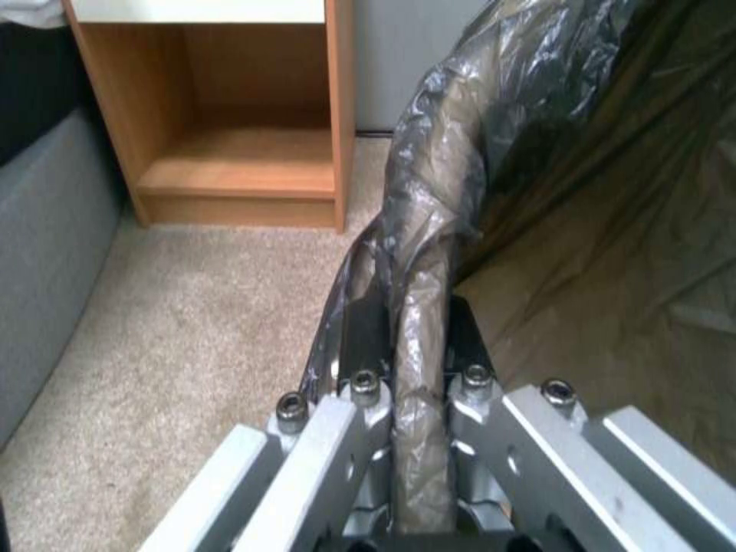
depth to pixel column 316, row 140 - 76.4cm.
camera depth of pixel column 149, row 455 - 43.3cm.
camera range gap pixel column 207, row 257 over pixel column 116, row 372 - 14.3cm.
sensor-to-pixel column 85, row 487 distance - 40.9cm.
distance camera to pixel column 166, row 39 - 74.3cm.
pixel column 351, row 136 depth - 74.8cm.
point-to-point distance pixel column 149, row 455–pixel column 351, row 136 - 52.8cm.
